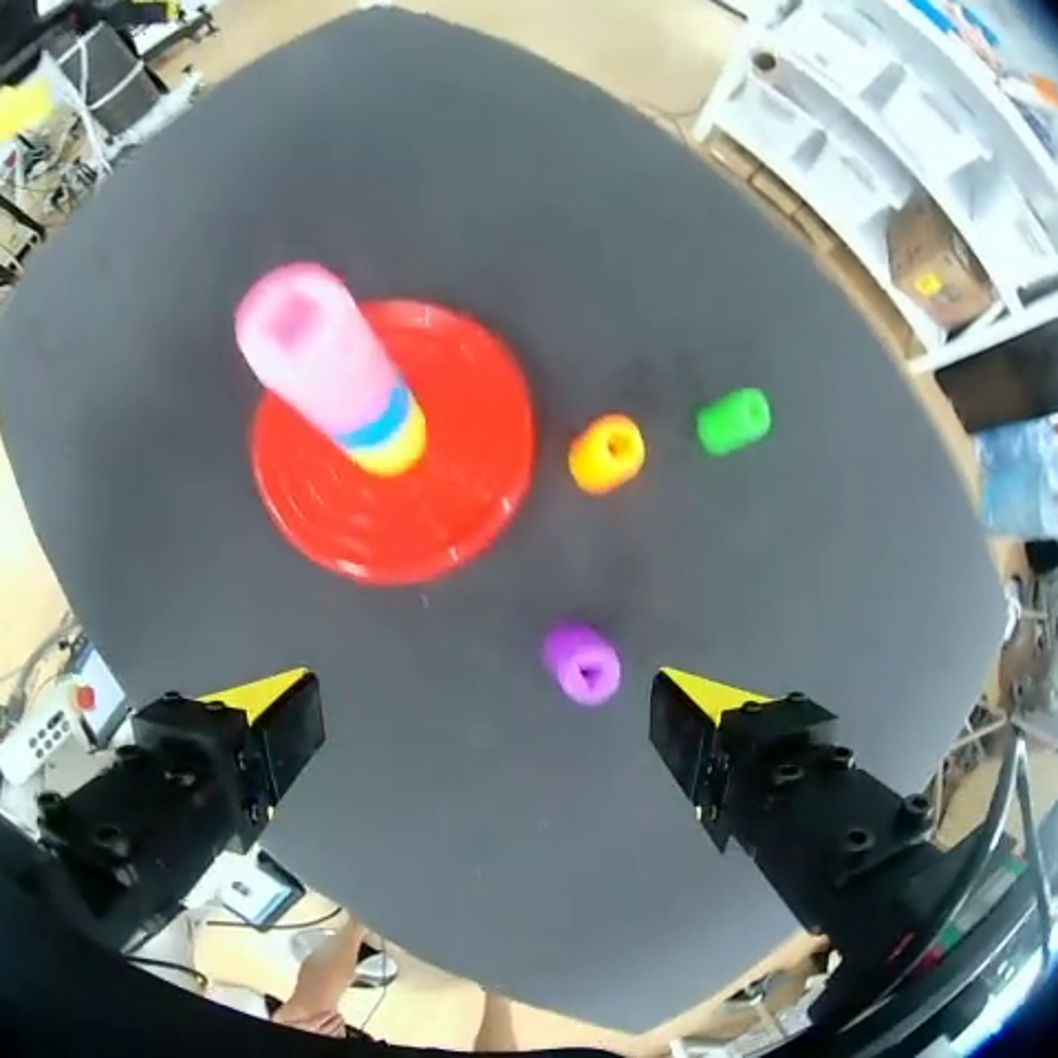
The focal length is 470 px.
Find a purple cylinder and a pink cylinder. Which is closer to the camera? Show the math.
Purple cylinder: at (583, 662), depth ≈ 22.1 cm
Pink cylinder: at (307, 342), depth ≈ 11.1 cm
Compare the depths: 11.1 < 22.1
Closer to the camera: pink cylinder
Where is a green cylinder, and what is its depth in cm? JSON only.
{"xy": [735, 419], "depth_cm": 24.4}
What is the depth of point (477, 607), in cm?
27.4
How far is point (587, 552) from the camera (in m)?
0.278
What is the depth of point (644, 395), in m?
0.285
